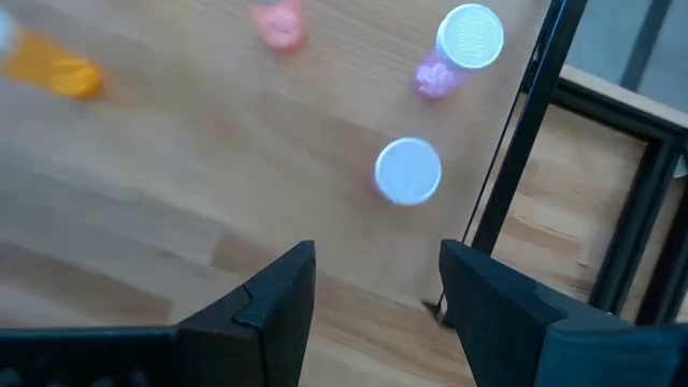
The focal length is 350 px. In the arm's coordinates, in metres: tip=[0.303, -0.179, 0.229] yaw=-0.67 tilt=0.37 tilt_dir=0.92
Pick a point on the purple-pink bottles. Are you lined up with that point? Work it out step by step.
Purple-pink bottles: pixel (471, 39)
Spot straight below the gripper: (370, 226)
Offset right in the image ≈ 0.038 m
Offset up in the image ≈ 0.081 m
Image right, in the arm's axes = (cos(yaw), sin(yaw)) = (cos(-0.67), sin(-0.67)) = (0.784, -0.621)
Image up, in the arm's axes = (-sin(yaw), cos(yaw)) = (0.621, 0.784)
Move = offset right × image right + offset up × image up = 0.038 × (0.784, -0.621) + 0.081 × (0.621, 0.784) = (0.080, 0.040) m
Goal = tip + move = (0.303, -0.179) + (0.080, 0.040) = (0.383, -0.139) m
Distance to move = √(0.080² + 0.040²) = 0.089 m
Lined up (within 0.02 m)? 0.089 ≥ 0.02, so no
